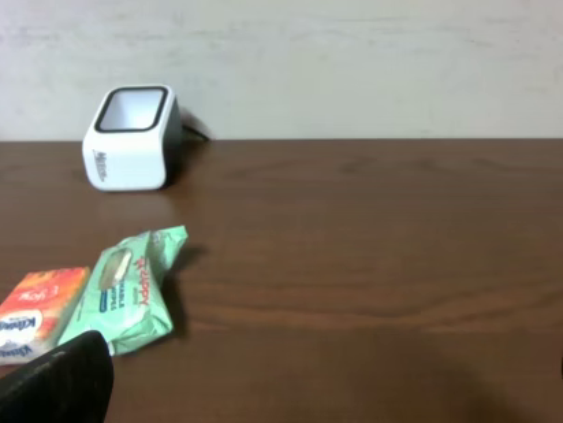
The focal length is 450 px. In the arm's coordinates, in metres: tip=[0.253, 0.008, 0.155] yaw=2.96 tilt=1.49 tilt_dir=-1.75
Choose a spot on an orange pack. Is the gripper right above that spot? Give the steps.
Orange pack: pixel (19, 333)
Where the gripper would land: below the image
Error right in the image ≈ -0.202 m
Error up in the image ≈ 0.139 m
Image right, in the arm's axes = (cos(yaw), sin(yaw)) = (cos(2.96), sin(2.96)) = (-0.984, 0.181)
Image up, in the arm's axes = (-sin(yaw), cos(yaw)) = (-0.181, -0.984)
Move = error right × image right + error up × image up = -0.202 × (-0.984, 0.181) + 0.139 × (-0.181, -0.984) = (0.174, -0.173) m
Target = tip + move = (0.253, 0.008) + (0.174, -0.173) = (0.427, -0.165) m
Distance to move = √(0.174² + (-0.173)²) = 0.245 m
Lined up (within 0.02 m)? 0.245 ≥ 0.02, so no
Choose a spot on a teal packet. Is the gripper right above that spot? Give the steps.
Teal packet: pixel (122, 307)
Where the gripper would land: below the image
Error right in the image ≈ -0.141 m
Error up in the image ≈ 0.155 m
Image right, in the arm's axes = (cos(yaw), sin(yaw)) = (cos(2.96), sin(2.96)) = (-0.984, 0.181)
Image up, in the arm's axes = (-sin(yaw), cos(yaw)) = (-0.181, -0.984)
Move = error right × image right + error up × image up = -0.141 × (-0.984, 0.181) + 0.155 × (-0.181, -0.984) = (0.111, -0.178) m
Target = tip + move = (0.253, 0.008) + (0.111, -0.178) = (0.364, -0.170) m
Distance to move = √(0.111² + (-0.178)²) = 0.210 m
Lined up (within 0.02 m)? 0.210 ≥ 0.02, so no
